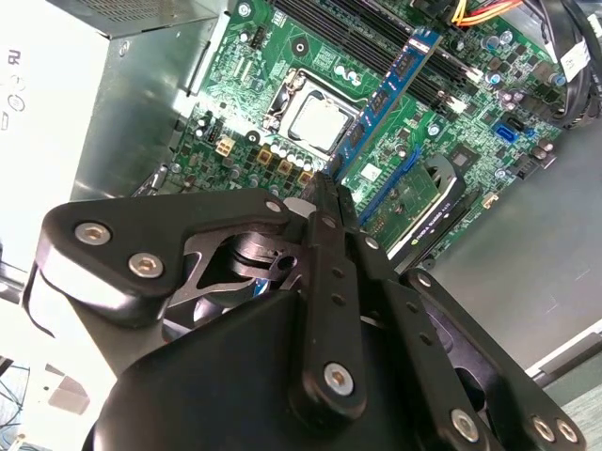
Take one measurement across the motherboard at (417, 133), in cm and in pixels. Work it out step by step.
True span ~ 25.2 cm
Endpoints: (210, 65), (534, 171)
Apparent span = sqrt((534 - 210)**2 + (171 - 65)**2) = 341 px
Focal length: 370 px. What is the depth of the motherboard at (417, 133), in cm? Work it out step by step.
Depth = focal length * true span / apparent span = 370 * 25.2 / 341 = 27.3 cm
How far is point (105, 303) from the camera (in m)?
0.070
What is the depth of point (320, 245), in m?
0.104
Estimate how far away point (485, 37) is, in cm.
24.1
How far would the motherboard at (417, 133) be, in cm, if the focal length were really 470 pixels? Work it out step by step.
Depth = focal length * true span / apparent span = 470 * 25.2 / 341 = 34.7 cm
